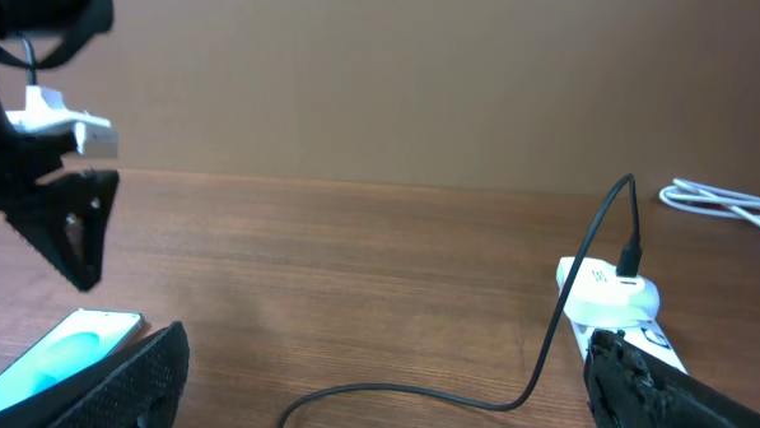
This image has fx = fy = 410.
The forward distance from the fingertips along the gripper's axis to the phone at x=93, y=331 is 19.1 centimetres.
For alignment with the phone at x=93, y=331, the direction of travel is left.
